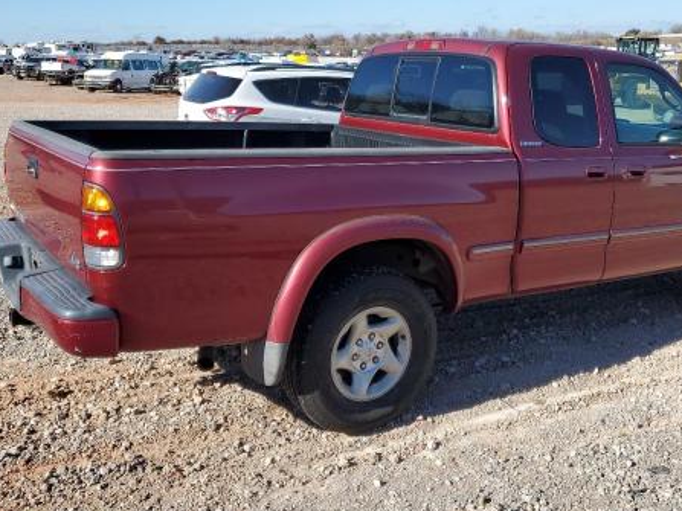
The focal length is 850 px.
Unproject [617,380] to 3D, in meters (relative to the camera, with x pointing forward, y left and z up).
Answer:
(4.99, -1.66, -0.75)

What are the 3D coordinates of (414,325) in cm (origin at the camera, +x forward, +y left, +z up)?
(434, -38, -36)

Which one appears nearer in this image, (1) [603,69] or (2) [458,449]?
(2) [458,449]

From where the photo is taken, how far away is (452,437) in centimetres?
427

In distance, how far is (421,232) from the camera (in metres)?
4.18

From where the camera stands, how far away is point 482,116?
4.77 m

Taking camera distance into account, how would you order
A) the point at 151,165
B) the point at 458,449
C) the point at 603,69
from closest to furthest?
1. the point at 151,165
2. the point at 458,449
3. the point at 603,69

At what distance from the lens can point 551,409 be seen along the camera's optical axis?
4577 millimetres

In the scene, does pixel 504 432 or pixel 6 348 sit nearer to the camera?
pixel 504 432

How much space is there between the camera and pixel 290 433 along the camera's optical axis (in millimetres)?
4300

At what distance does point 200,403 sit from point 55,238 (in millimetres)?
1190

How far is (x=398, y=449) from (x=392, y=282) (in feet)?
2.68

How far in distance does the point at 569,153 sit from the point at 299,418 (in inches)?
83.4

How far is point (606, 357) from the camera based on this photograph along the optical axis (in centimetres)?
535

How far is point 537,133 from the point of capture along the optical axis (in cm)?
468

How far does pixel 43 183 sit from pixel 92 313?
92 cm

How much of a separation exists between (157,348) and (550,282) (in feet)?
7.66

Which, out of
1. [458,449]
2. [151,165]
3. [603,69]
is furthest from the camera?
[603,69]

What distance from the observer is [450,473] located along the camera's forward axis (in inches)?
154

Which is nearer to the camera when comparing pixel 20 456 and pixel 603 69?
pixel 20 456

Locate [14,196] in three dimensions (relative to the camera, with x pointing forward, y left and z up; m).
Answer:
(4.87, 1.82, 0.33)

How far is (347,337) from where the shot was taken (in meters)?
4.22

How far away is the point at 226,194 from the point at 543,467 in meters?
1.94
